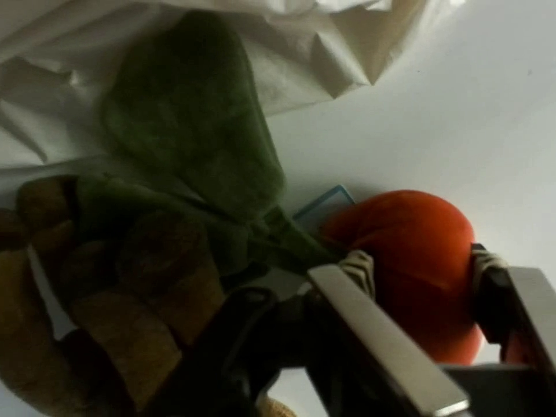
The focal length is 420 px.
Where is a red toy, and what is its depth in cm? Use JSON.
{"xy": [424, 243], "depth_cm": 15.1}
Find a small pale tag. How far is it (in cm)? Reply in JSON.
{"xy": [326, 204], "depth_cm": 19.6}
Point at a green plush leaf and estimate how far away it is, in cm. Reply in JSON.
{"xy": [193, 116], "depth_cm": 16.9}
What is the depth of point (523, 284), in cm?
12.6
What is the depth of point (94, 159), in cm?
19.0
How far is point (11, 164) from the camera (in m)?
0.185
